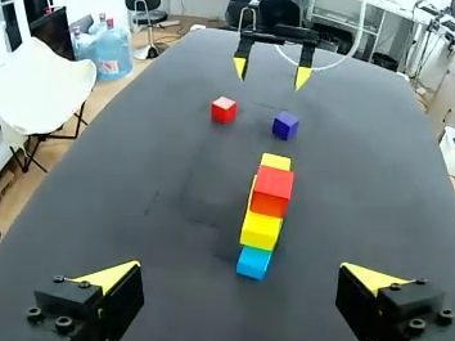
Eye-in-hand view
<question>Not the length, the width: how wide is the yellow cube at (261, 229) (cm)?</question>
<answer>Around 3.1cm</answer>
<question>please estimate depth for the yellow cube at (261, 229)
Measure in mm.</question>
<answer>Around 225mm</answer>
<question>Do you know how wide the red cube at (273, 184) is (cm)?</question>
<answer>Around 3.0cm</answer>
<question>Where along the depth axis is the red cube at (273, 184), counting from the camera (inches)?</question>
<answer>Around 8.7in</answer>
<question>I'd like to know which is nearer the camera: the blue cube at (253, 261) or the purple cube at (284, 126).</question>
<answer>The blue cube</answer>
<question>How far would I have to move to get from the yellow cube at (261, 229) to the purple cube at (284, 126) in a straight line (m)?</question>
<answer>Around 0.236m</answer>
